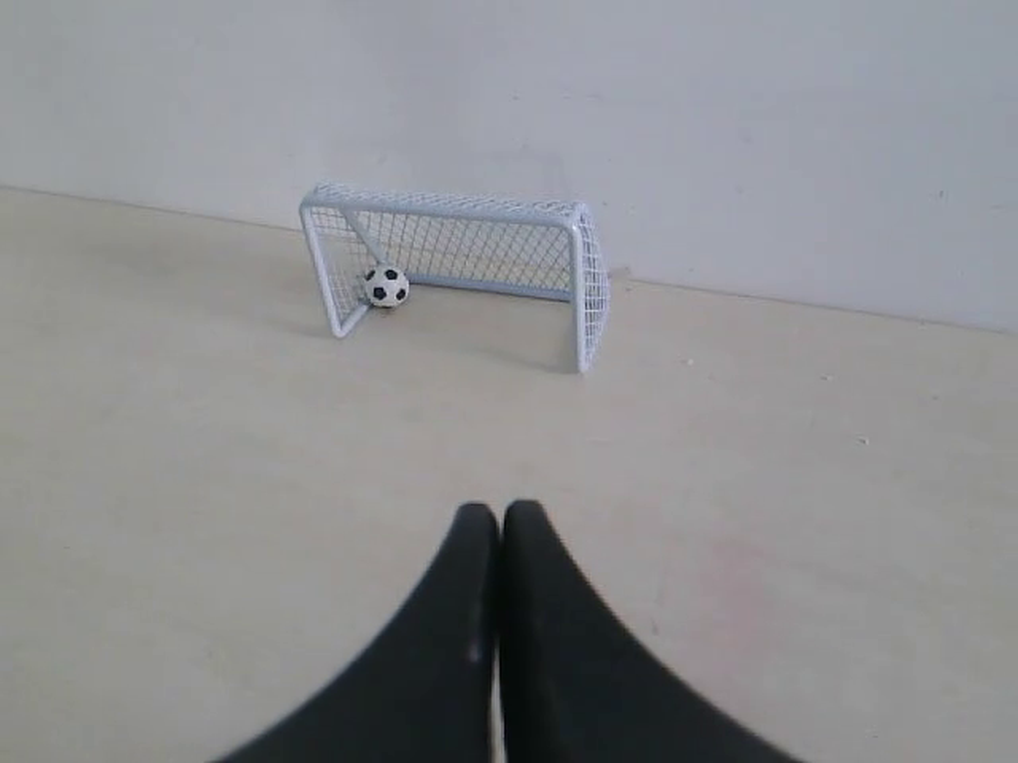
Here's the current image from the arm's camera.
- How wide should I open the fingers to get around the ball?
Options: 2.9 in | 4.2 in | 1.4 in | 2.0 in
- 1.4 in
